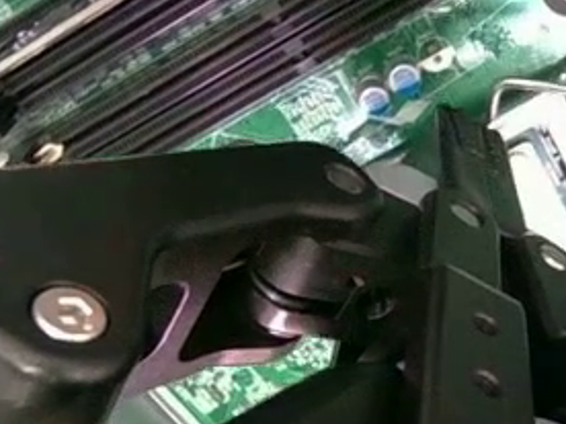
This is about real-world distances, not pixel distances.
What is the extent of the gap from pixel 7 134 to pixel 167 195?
7.6 centimetres

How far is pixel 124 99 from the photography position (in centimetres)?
16.3

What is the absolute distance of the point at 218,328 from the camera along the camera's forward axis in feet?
0.358

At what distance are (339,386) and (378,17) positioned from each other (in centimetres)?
8.8

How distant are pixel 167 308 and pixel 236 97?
7.1cm

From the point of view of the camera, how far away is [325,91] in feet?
0.545

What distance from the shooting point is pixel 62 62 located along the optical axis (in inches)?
6.21

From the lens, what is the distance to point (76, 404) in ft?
0.239

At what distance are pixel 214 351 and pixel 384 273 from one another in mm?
25

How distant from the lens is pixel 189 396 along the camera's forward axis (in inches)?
8.08

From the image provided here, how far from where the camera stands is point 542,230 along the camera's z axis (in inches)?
6.81

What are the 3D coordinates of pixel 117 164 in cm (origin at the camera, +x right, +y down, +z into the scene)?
(-1.9, -0.5, 9.7)

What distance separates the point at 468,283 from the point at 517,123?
7.6cm

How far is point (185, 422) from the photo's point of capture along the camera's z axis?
216 mm

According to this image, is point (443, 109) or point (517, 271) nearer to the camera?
point (517, 271)

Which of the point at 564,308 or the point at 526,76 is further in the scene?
the point at 526,76

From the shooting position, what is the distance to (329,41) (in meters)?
0.155

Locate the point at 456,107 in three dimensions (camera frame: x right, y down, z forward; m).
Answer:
(0.036, -0.022, 0.166)

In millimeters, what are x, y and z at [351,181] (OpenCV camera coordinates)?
(10, -4, 116)

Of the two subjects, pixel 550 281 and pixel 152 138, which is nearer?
pixel 550 281

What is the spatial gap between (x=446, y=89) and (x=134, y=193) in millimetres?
90
